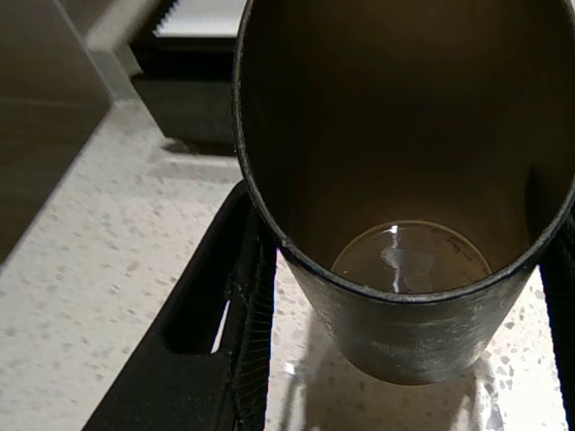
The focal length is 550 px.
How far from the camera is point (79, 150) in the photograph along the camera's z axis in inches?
16.51

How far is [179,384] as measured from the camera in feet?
0.270

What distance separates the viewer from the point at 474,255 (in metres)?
0.168

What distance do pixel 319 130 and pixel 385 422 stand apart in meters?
0.118

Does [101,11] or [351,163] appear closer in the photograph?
[351,163]

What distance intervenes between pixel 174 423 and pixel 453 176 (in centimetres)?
11.0

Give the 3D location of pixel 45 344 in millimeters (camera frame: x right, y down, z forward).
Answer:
(-106, 57, 259)

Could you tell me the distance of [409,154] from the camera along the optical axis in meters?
0.157

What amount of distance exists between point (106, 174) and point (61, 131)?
0.108 meters

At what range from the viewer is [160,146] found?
0.324m

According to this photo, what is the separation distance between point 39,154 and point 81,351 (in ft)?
0.775

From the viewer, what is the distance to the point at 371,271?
172 mm

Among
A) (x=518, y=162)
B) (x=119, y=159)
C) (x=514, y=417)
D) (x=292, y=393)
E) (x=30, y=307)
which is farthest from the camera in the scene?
(x=119, y=159)

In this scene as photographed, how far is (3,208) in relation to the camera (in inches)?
21.25

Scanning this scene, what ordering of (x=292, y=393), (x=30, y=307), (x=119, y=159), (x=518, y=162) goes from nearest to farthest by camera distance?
(x=518, y=162), (x=292, y=393), (x=30, y=307), (x=119, y=159)

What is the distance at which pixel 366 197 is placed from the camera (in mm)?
171

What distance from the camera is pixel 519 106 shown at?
0.116 meters

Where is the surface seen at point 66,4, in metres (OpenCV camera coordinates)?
(-0.117, -0.114, 0.313)

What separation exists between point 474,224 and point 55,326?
0.196 m

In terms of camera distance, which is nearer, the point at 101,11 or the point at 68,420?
the point at 68,420

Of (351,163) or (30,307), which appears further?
(30,307)

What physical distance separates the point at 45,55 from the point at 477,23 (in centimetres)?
29.5

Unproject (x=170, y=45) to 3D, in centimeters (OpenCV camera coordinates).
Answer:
(-5.3, -7.9, 26.6)
